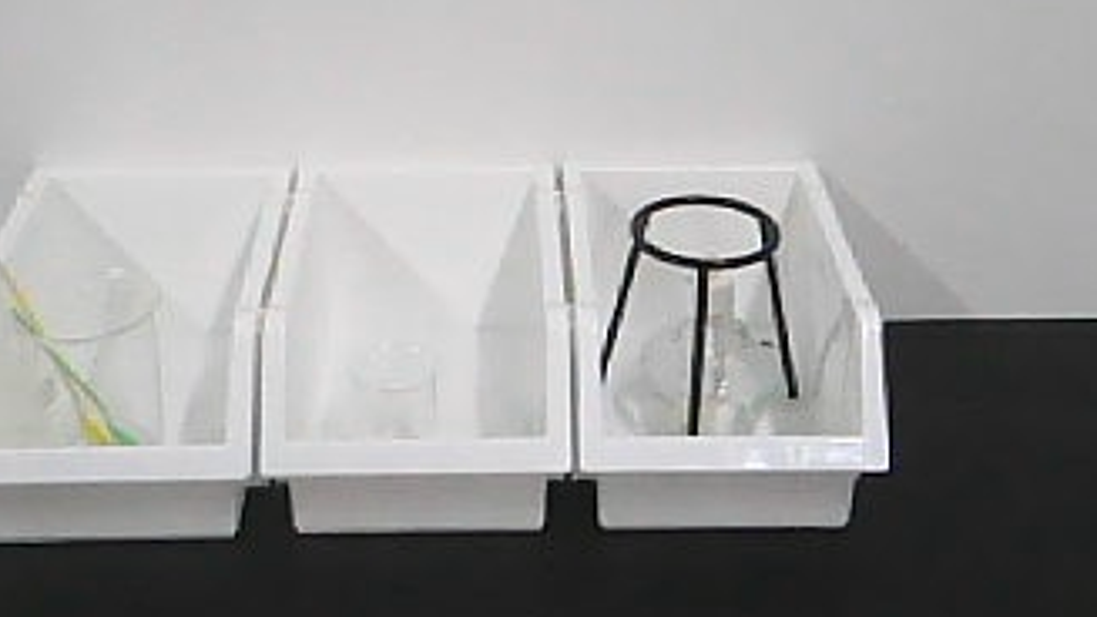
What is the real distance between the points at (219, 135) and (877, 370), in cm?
41.4
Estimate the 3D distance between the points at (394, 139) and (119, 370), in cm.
21.2
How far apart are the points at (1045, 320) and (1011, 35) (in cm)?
19.7
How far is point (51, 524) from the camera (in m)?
0.84
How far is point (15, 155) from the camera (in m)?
0.98
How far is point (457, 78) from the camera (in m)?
0.98
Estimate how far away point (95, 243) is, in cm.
99.8
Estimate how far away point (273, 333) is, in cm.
83.1
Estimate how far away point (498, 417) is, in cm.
94.9
